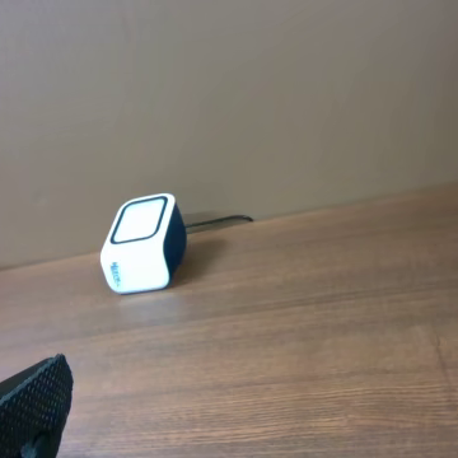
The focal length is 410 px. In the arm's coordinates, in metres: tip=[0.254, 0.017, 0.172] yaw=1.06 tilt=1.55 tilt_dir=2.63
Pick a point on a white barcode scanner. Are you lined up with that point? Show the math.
White barcode scanner: at (144, 246)
Going straight down, the gripper lands: below the image
Offset right in the image: about -0.192 m
Offset up in the image: about 0.380 m
Image right, in the arm's axes = (cos(yaw), sin(yaw)) = (cos(1.06), sin(1.06)) = (0.489, 0.872)
Image up, in the arm's axes = (-sin(yaw), cos(yaw)) = (-0.872, 0.489)
Move = offset right * image right + offset up * image up = -0.192 * (0.489, 0.872) + 0.380 * (-0.872, 0.489) = (-0.425, 0.018) m
Target = tip + move = (0.254, 0.017) + (-0.425, 0.018) = (-0.171, 0.035) m
Length of the move = sqrt((-0.425)^2 + 0.018^2) = 0.425 m
Lined up (within 0.02 m)? 0.425 >= 0.02, so no
